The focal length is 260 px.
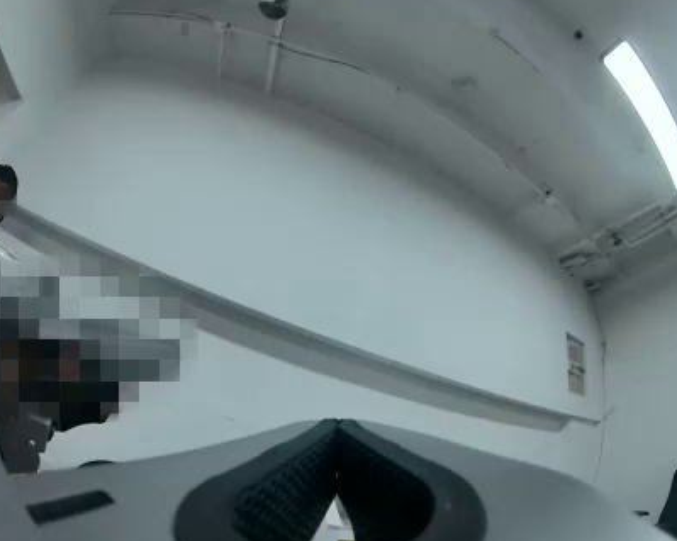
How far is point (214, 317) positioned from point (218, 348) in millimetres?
154

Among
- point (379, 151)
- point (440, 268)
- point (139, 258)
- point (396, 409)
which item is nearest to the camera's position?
point (139, 258)

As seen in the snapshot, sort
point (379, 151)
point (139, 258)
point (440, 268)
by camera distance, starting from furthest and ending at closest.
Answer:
point (379, 151) > point (440, 268) > point (139, 258)

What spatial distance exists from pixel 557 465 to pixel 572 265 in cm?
210.4

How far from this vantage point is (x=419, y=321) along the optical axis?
1.39 m

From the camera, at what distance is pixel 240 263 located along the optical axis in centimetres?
119.0

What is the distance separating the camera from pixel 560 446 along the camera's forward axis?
1542mm

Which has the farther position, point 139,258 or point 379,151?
point 379,151

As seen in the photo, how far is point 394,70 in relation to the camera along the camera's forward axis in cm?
167.5

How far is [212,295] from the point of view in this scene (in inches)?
44.03

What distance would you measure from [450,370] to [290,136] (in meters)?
1.82

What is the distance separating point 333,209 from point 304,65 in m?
1.17

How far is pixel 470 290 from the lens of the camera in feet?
5.37

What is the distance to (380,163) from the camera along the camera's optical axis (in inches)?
73.42

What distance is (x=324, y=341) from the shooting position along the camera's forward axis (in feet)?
4.15

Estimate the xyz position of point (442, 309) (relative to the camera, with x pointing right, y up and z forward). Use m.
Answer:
(0.631, -0.230, 1.477)

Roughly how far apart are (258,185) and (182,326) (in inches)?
34.11

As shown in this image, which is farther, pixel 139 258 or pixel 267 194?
pixel 267 194

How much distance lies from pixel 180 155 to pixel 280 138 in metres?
0.65

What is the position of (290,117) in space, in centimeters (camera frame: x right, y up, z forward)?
(-35.2, 114.5, 178.1)

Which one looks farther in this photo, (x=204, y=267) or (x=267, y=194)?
(x=267, y=194)

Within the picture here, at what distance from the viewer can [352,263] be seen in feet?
4.58

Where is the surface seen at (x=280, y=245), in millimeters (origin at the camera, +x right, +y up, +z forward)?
(-296, 134, 1304)
